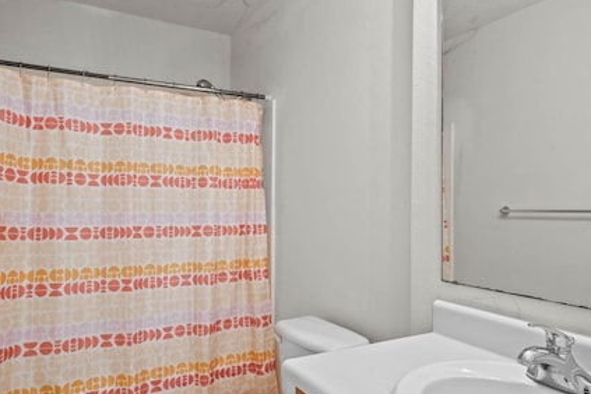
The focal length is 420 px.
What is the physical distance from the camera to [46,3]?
2417mm

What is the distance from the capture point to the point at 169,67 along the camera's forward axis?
2.74m

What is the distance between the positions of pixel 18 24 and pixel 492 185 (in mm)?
2585

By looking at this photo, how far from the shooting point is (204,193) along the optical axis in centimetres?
211

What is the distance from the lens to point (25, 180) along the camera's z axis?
5.81 ft

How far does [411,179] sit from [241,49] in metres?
1.81

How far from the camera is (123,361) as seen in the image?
1910 millimetres

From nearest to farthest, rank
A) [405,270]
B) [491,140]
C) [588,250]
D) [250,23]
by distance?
[588,250] → [491,140] → [405,270] → [250,23]

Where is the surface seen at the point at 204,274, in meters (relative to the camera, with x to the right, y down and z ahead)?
(-0.46, 0.39, 2.09)

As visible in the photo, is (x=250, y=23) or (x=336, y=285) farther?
(x=250, y=23)

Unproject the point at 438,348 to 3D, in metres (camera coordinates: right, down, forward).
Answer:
(0.37, 0.40, 1.08)

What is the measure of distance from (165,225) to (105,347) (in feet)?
1.99

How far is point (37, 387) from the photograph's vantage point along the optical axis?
1.77 meters

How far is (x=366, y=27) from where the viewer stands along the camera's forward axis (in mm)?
1591

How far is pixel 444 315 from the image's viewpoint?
1184 millimetres

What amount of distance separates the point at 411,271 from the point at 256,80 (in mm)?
1620

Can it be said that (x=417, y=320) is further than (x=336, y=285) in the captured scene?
No

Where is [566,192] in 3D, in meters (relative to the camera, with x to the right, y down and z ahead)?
(0.63, -0.01, 0.96)

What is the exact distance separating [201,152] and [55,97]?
68 centimetres

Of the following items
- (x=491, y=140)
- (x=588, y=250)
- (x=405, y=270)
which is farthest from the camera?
(x=405, y=270)

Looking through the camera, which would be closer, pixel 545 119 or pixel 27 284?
pixel 545 119

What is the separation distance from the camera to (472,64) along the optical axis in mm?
1178

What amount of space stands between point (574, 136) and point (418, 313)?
682mm
